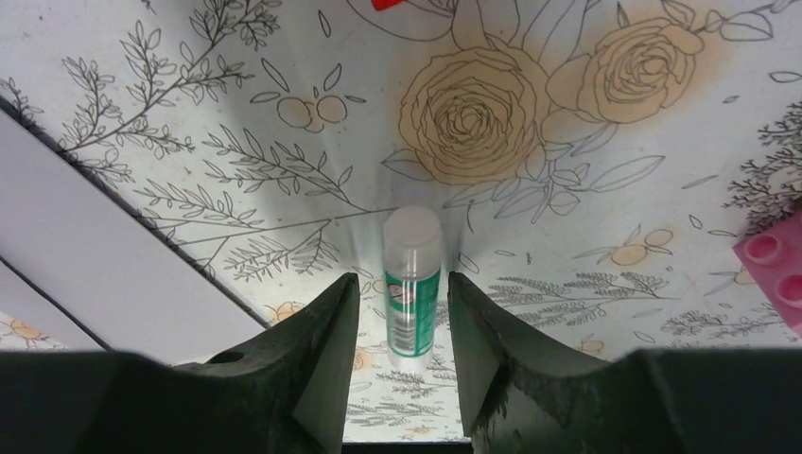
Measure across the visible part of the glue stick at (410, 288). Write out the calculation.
Physical size ≈ 1.8 cm
Endpoints: (386, 288), (437, 288)
Size in the image = 437 − 386 = 51 px
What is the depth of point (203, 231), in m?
0.145
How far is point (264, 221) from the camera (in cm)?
14.0
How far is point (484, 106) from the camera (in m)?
0.107
